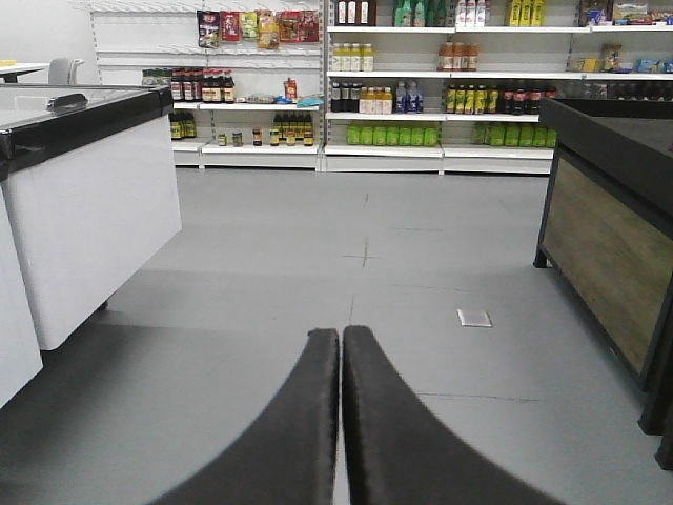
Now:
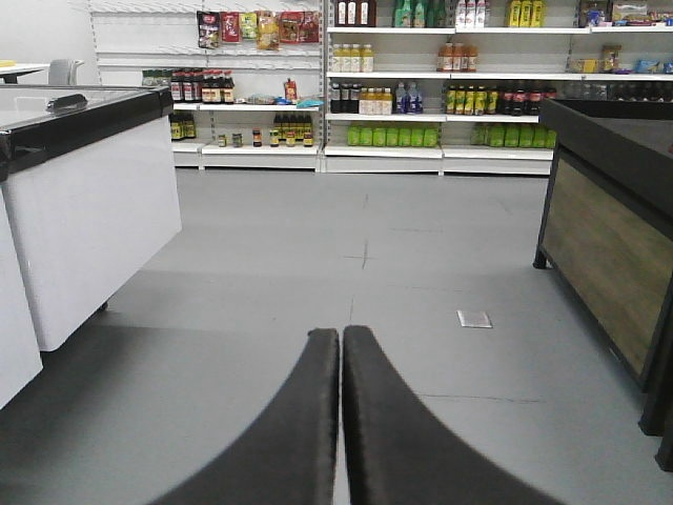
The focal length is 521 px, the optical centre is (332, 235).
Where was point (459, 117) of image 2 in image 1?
[459, 116]
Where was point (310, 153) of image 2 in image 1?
[310, 152]
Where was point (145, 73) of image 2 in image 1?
[145, 72]
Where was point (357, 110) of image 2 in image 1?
[357, 110]
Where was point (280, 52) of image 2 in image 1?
[280, 51]
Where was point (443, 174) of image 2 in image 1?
[443, 173]
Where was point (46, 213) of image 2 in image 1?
[46, 212]
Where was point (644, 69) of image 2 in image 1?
[644, 69]
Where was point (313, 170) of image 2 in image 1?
[314, 170]
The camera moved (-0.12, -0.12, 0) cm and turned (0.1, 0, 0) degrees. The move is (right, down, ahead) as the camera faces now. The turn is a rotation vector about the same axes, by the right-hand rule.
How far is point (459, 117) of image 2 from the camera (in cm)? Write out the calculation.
In image 1: (459, 116)
Lens distortion: small
Without the rotation = (459, 116) rotated by (-0.1, 0, 0) degrees = (459, 117)
Shift in x = 459 - 459 = 0 px, too small to triangulate
Estimated depth ≈ 389.3 cm
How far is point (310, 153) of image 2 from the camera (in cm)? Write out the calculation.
In image 1: (310, 152)
Lens distortion: small
Without the rotation = (310, 152) rotated by (-0.1, 0, 0) degrees = (310, 153)
Shift in x = 310 - 310 = 0 px, too small to triangulate
Estimated depth ≈ 399.6 cm
